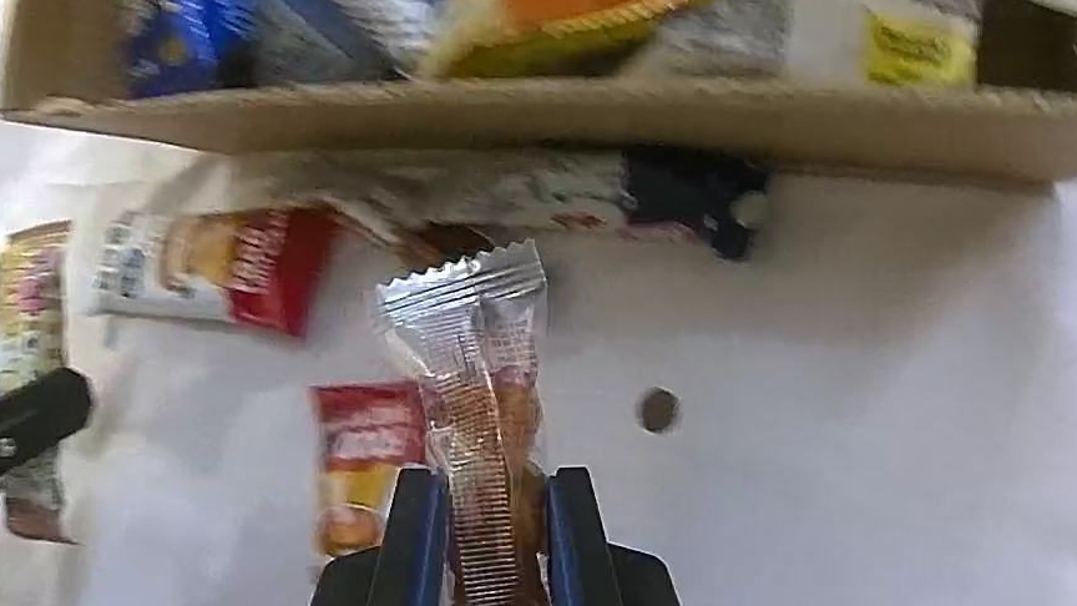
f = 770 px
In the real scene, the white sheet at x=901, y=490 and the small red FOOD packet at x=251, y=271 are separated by 18.8cm, point to point.
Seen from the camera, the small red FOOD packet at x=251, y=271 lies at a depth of 22.5cm.
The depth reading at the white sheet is 15.2cm.
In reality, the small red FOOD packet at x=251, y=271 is 3.4cm wide.
